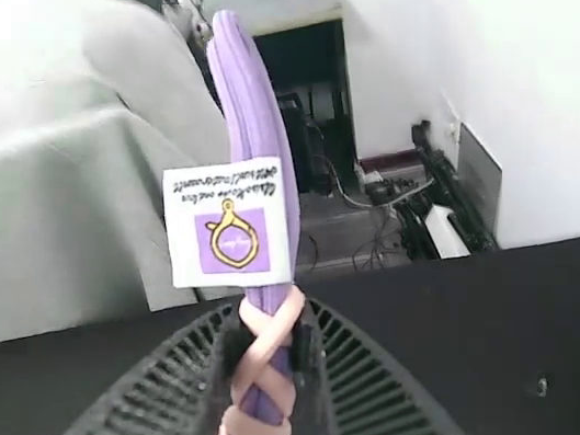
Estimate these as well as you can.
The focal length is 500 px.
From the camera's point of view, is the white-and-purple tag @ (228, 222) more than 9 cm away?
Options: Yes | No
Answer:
Yes
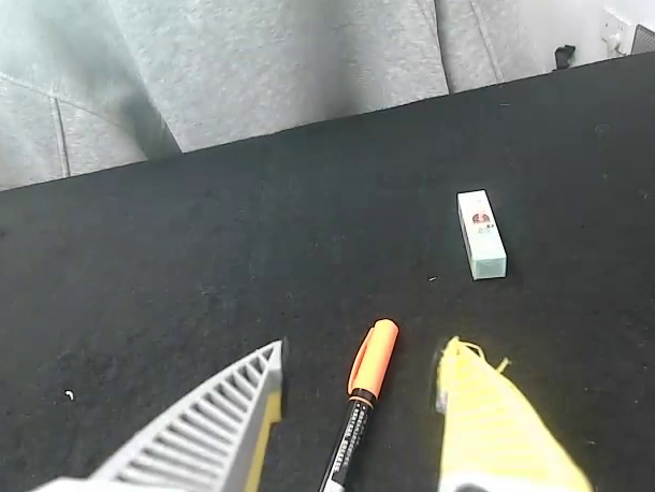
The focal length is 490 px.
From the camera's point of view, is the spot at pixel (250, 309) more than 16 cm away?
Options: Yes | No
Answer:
Yes
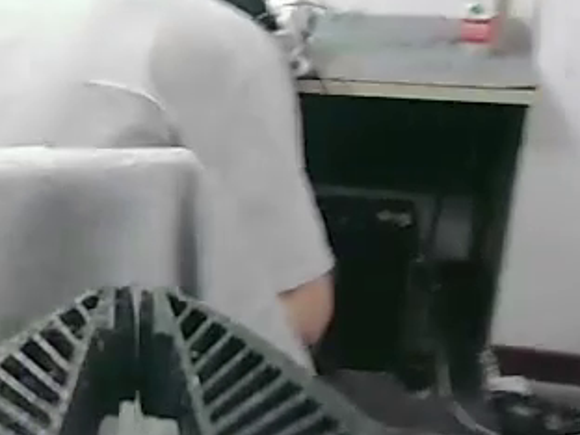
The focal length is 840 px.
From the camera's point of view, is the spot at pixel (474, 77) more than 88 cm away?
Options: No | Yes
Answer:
Yes
